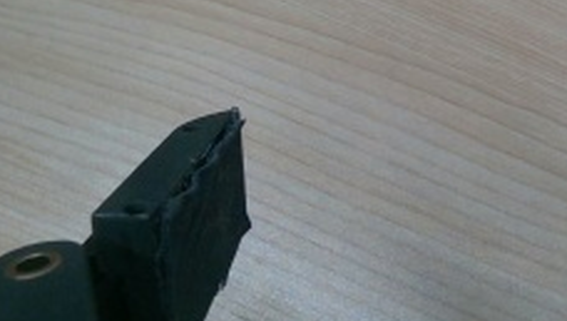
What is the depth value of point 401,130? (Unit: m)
Approximately 0.16 m.

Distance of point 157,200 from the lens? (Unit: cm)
Approximately 7 cm.

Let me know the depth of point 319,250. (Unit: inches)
Approximately 6 in.

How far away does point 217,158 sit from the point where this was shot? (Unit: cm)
Approximately 9 cm.

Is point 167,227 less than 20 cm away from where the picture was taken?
Yes.

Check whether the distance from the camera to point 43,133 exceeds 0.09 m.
Yes.

